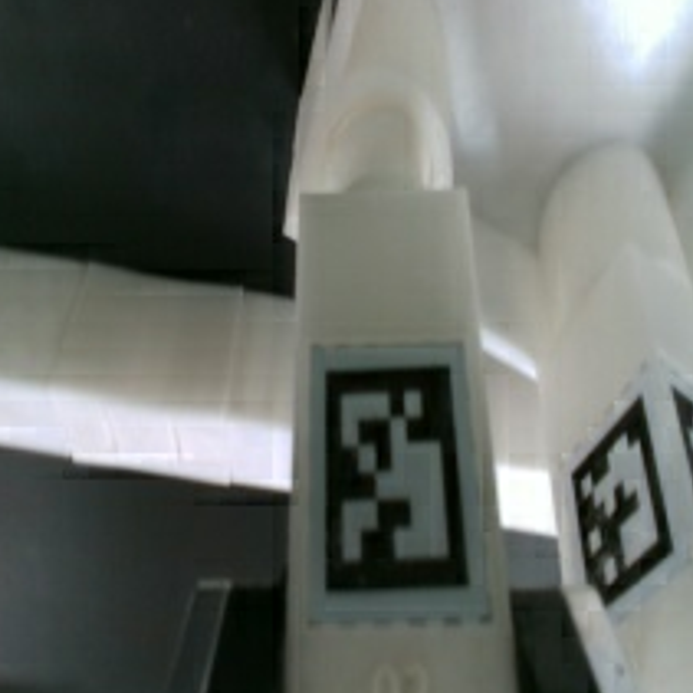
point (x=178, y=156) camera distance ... 0.149 m
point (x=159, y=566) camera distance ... 0.257 m
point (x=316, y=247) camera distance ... 0.083 m
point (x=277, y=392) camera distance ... 0.155 m
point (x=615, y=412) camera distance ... 0.107 m
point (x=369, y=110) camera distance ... 0.098 m
